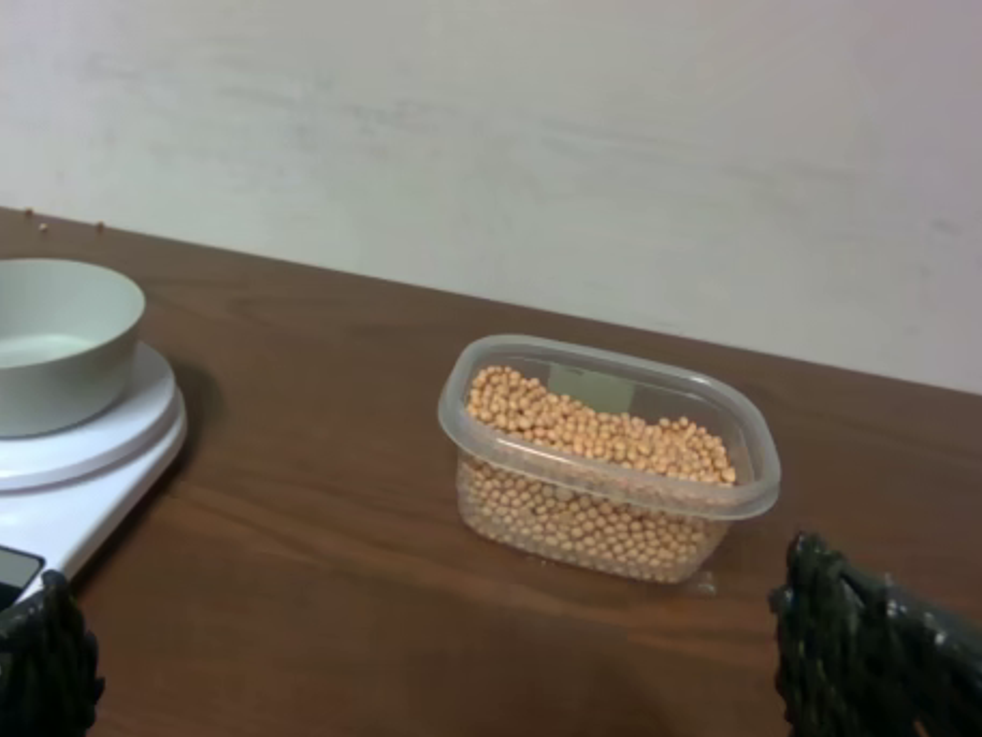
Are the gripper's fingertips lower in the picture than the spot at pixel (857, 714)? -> no
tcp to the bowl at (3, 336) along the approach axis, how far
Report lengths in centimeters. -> around 28.3 centimeters
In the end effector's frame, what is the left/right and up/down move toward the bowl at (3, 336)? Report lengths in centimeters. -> left: 22.7 centimeters / down: 6.3 centimeters
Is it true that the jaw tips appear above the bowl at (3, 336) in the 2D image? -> no
